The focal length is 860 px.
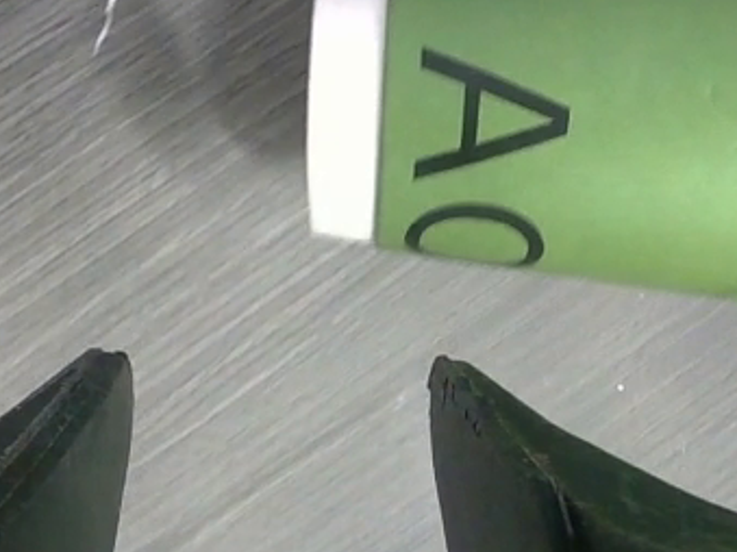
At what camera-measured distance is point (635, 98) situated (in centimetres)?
15.2

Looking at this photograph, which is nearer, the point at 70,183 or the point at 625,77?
the point at 625,77

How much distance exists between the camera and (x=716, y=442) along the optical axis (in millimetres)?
344

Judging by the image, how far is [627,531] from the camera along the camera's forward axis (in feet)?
0.239

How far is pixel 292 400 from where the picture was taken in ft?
0.846

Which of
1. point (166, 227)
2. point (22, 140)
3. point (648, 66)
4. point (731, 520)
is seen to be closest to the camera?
point (731, 520)

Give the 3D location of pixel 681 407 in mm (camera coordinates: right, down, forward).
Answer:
(115, 49, 327)

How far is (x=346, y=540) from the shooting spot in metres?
0.291

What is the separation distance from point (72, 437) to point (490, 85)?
0.305ft

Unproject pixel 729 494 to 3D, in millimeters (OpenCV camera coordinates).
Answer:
(147, 89, 361)

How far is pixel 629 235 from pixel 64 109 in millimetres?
129

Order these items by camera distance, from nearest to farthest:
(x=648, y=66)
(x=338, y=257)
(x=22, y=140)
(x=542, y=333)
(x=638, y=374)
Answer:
1. (x=648, y=66)
2. (x=22, y=140)
3. (x=338, y=257)
4. (x=542, y=333)
5. (x=638, y=374)

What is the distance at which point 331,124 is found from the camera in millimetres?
159

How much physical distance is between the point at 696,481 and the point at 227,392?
20.4 cm

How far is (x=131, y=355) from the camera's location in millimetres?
231

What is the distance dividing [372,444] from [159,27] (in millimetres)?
147

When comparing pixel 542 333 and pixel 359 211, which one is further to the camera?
pixel 542 333

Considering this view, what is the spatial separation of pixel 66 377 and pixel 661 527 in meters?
0.089

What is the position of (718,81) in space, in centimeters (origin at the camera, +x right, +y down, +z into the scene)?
(6.0, -3.3, 15.1)

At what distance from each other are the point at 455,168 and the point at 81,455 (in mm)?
84

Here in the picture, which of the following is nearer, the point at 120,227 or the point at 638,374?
the point at 120,227

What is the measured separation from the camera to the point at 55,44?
0.190m

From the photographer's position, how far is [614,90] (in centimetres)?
15.2
